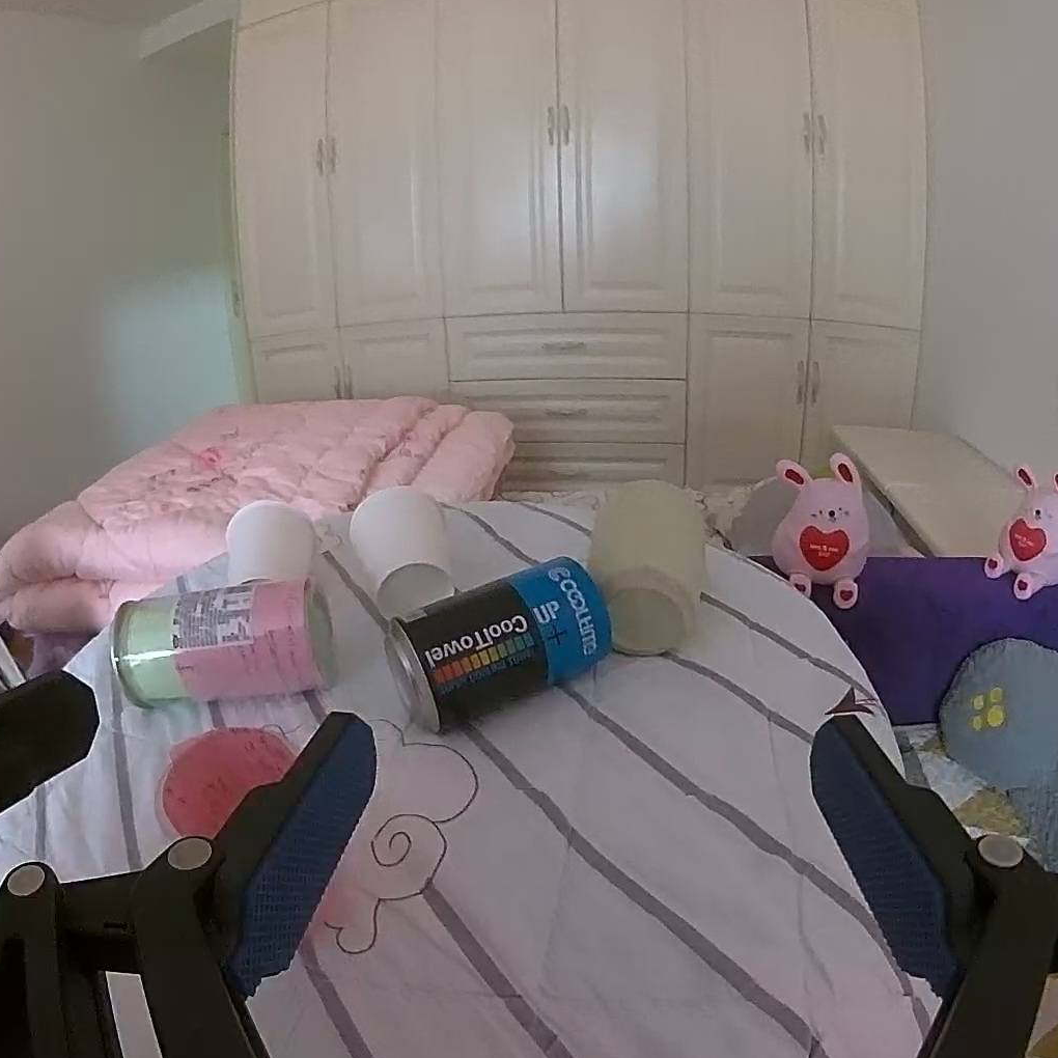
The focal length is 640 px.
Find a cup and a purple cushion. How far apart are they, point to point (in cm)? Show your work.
Cup: at (396, 529), depth ≈ 41.1 cm
Purple cushion: at (921, 618), depth ≈ 69.1 cm
Gap across the image ≈ 53.2 cm
Depth gap = 69.1 - 41.1 = 28.0 cm
Total distance = sqrt(gap across the image^2 + depth gap^2) = sqrt(53.2^2 + 28.0^2) = 60.1 cm
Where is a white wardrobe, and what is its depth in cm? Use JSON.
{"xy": [581, 136], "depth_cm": 167.6}
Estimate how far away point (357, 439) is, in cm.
134.4
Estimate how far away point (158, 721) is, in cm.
31.2
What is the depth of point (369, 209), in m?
1.814
